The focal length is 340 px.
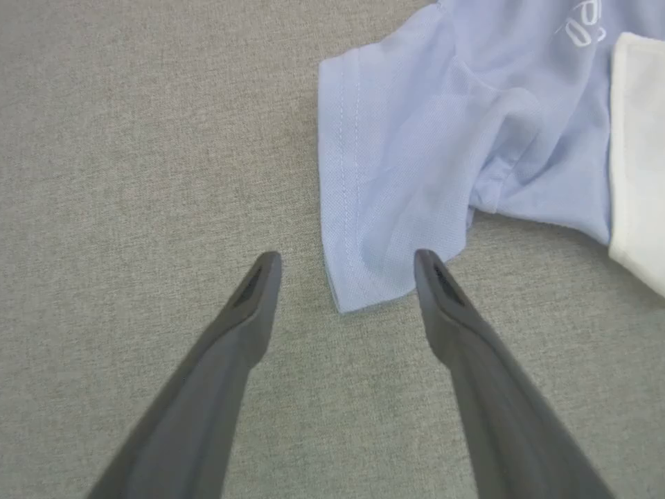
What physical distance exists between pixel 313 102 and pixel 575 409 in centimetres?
19.6

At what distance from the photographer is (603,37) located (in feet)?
0.59

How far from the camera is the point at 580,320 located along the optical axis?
0.509 ft

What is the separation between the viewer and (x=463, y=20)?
0.585 ft

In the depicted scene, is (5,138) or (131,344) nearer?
(131,344)

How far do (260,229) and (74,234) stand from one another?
0.325 ft

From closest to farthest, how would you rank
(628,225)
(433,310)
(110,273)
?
(433,310) < (628,225) < (110,273)

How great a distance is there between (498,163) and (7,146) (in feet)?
0.88

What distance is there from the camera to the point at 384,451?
15.2cm

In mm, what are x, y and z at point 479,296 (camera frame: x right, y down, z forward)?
(68, 21, 157)

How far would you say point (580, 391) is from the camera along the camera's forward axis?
0.15 m

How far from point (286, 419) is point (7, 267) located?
6.54 inches

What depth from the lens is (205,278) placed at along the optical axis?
164mm

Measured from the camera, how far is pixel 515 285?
15.7cm

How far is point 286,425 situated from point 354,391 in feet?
0.11

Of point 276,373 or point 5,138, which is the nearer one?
point 276,373

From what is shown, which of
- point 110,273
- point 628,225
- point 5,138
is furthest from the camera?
point 5,138

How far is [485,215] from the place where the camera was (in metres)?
0.16

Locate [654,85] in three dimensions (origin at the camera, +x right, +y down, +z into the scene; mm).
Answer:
(165, -84, 162)

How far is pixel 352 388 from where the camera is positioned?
0.15 m

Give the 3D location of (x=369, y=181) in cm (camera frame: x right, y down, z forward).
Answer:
(1.7, -3.2, 15.7)

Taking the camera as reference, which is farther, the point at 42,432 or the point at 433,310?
the point at 42,432

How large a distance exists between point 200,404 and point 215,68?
0.18 m
